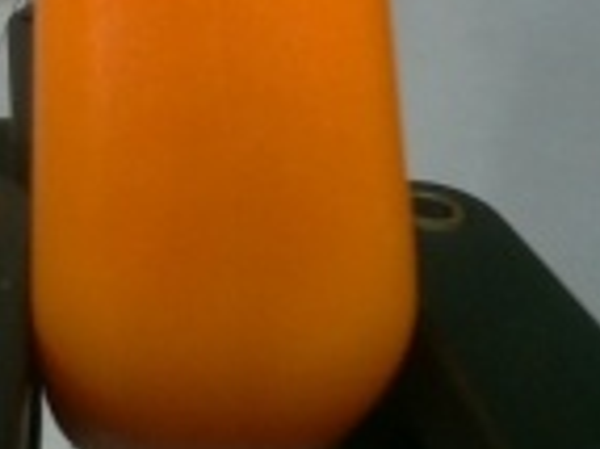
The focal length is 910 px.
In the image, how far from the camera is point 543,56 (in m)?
0.196

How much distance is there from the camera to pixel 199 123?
5.0 cm

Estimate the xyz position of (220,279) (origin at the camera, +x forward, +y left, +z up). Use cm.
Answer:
(5.2, 0.5, -0.3)

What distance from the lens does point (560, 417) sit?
0.056m

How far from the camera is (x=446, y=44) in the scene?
191mm

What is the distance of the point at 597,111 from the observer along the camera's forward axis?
0.642 feet

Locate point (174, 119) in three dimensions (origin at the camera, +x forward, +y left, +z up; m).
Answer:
(0.050, 0.007, 0.006)

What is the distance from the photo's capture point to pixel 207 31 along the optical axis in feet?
0.164

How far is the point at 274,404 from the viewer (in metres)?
0.055

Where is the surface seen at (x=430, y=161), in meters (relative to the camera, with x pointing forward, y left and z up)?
(0.185, -0.024, 0.012)

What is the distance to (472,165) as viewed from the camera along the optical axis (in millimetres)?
187

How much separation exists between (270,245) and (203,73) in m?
0.010

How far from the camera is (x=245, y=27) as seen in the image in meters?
0.051
